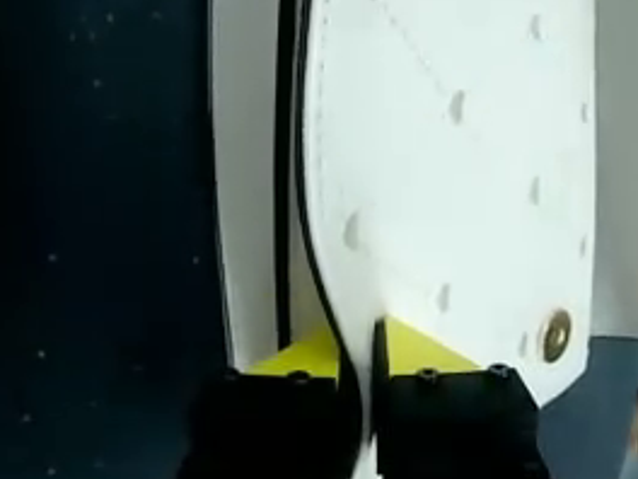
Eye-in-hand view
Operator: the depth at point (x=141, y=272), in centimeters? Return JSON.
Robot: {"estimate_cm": 10.2}
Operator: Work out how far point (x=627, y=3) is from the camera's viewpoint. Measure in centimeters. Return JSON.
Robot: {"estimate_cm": 15.8}
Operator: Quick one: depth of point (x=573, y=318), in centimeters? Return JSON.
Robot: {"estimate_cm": 18.7}
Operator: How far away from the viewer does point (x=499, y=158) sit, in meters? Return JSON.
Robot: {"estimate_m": 0.131}
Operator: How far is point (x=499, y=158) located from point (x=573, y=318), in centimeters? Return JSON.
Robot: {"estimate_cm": 9.5}
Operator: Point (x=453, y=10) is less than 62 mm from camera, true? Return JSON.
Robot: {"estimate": false}
